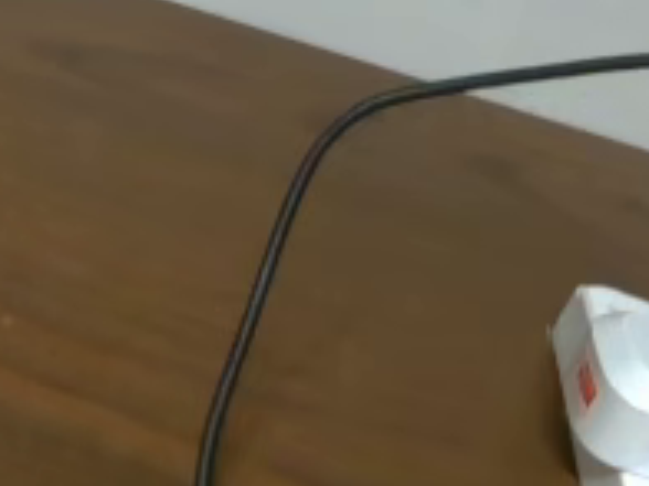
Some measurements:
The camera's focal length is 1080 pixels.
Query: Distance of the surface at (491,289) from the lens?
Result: Around 454 millimeters
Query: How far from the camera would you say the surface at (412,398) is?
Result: Around 383 millimeters
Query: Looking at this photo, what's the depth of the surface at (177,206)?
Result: Around 433 millimeters
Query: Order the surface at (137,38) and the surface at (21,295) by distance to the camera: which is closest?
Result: The surface at (21,295)
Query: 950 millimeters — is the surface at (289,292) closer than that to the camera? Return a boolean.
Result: True
